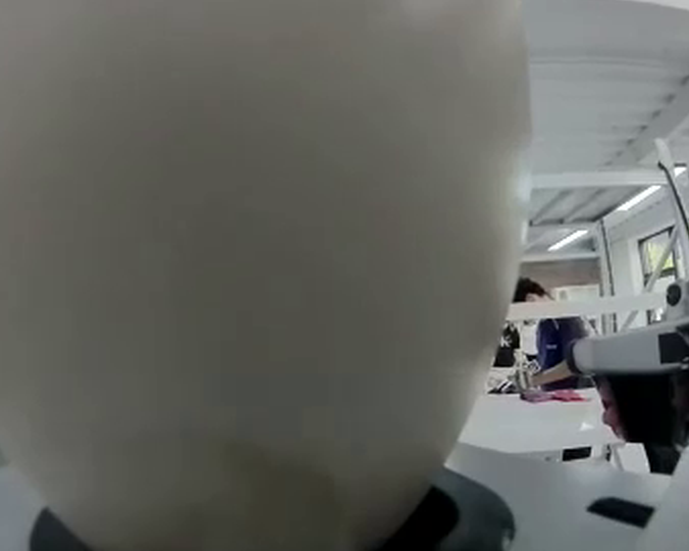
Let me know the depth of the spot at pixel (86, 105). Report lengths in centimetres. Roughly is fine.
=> 5
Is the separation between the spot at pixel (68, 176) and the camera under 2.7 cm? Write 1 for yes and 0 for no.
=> 0
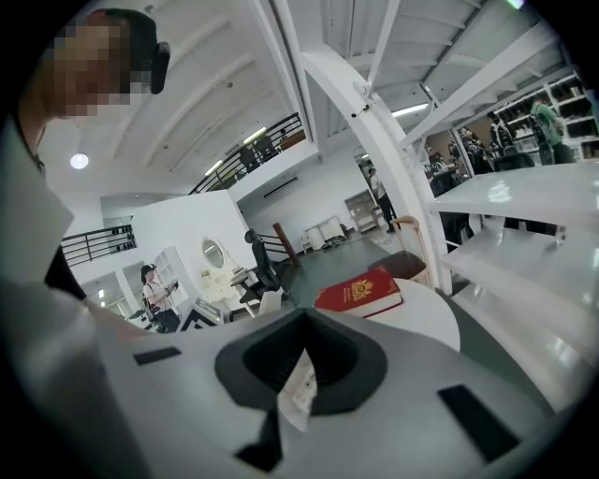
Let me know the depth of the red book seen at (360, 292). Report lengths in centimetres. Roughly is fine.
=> 40
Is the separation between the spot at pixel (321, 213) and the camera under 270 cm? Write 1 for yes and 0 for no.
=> 0
